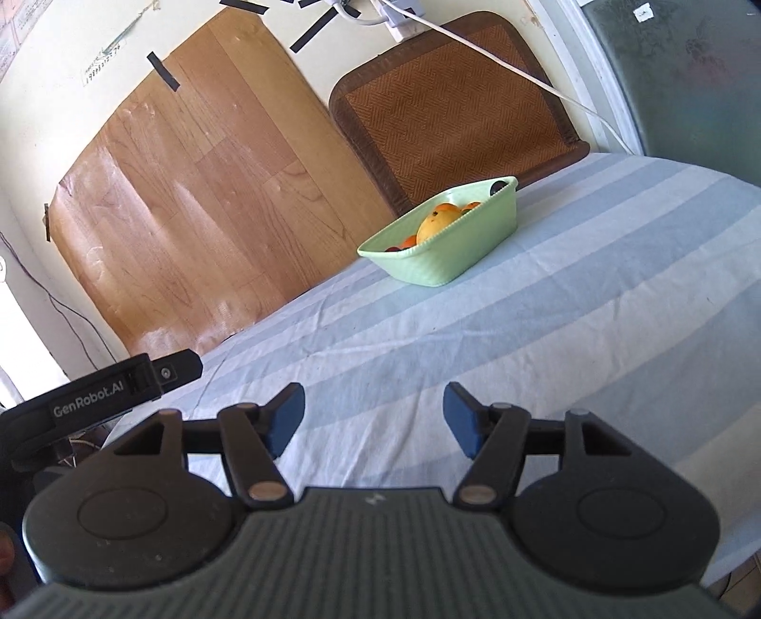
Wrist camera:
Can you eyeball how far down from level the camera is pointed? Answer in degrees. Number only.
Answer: 24
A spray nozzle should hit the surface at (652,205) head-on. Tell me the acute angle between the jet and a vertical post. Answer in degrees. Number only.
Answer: 0
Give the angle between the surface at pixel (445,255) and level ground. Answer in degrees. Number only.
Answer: 72
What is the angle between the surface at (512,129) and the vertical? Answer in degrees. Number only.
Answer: 1
